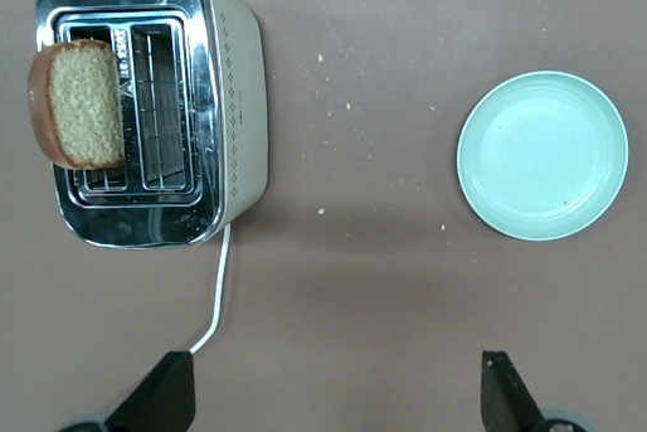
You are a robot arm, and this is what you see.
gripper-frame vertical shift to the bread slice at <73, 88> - 11.2 cm up
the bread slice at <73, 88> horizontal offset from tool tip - 22.3 cm left
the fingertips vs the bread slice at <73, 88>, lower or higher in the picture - lower
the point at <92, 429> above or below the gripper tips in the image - below
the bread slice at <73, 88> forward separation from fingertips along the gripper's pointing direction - 22.6 cm
